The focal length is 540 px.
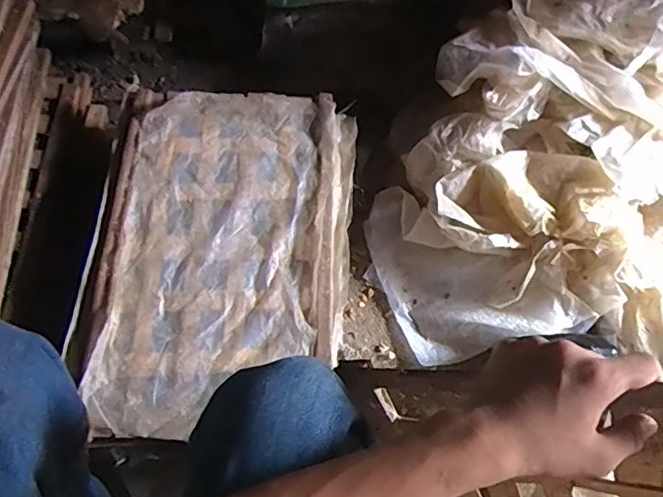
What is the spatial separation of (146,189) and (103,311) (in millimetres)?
205

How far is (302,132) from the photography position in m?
0.891

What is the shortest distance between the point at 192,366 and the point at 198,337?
0.135 ft

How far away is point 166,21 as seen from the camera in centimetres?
112.4

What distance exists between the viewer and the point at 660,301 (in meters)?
0.855

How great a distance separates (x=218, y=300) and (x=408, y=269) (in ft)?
1.191

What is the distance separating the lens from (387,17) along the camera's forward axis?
1.043 metres

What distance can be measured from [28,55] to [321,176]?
0.537 metres

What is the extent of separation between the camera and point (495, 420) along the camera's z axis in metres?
0.328

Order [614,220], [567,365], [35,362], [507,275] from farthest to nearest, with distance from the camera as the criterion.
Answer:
[507,275] → [614,220] → [35,362] → [567,365]

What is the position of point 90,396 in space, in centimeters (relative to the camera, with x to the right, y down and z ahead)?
(-31.2, 19.2, 69.9)

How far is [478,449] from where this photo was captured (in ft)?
1.034

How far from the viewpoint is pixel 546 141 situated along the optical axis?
0.958 meters

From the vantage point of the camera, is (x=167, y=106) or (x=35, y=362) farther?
(x=167, y=106)

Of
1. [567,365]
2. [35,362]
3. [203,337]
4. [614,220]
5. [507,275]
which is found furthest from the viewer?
[507,275]

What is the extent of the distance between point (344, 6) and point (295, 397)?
89.3 cm

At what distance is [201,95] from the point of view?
915 millimetres

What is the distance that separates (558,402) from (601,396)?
0.027 meters

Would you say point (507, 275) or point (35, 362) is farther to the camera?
point (507, 275)

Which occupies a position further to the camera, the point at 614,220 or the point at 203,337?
the point at 614,220

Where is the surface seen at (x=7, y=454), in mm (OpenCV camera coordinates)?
(-225, 143, 376)

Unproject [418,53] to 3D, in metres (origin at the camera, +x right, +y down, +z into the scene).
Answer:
(0.168, -0.377, 1.039)

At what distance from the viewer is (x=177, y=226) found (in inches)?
32.30
